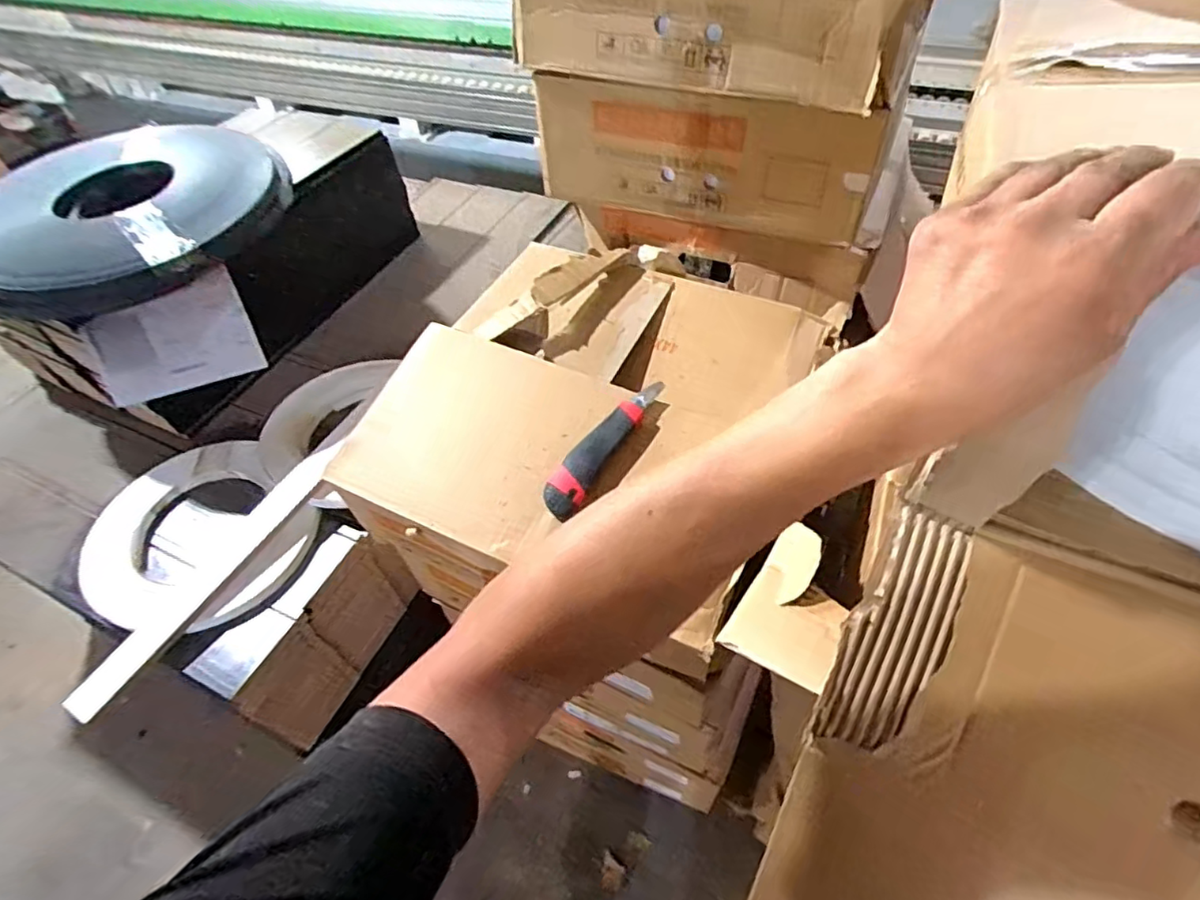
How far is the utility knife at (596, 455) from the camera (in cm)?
62.7
